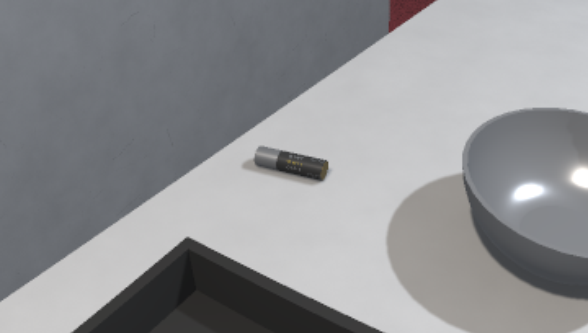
Prompt: Give me the depth of the bowl at pixel (574, 195).
Response: 37.1 centimeters

Prompt: How far away from the viewer does the point at (572, 319) sit?
Response: 29.9 centimeters

Prompt: Out of the point at (569, 59) and the battery at pixel (291, 162), which one is the farther away?
Response: the point at (569, 59)

Prompt: Which is at a greater distance from the camera, the point at (221, 319) or the point at (507, 193)?
Response: the point at (507, 193)

